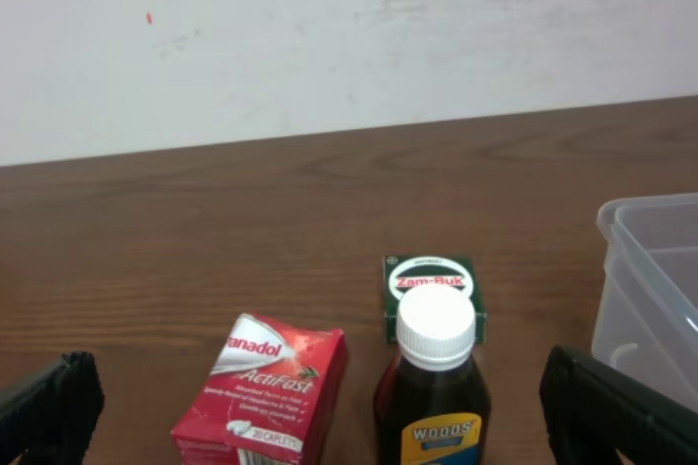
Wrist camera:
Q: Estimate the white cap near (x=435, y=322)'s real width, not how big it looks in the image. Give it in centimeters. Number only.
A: 2.9
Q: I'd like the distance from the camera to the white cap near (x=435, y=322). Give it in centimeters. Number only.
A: 17.7
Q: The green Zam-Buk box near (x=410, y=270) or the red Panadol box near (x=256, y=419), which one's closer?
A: red Panadol box
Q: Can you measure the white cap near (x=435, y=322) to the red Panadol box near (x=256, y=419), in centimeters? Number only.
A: 11.4
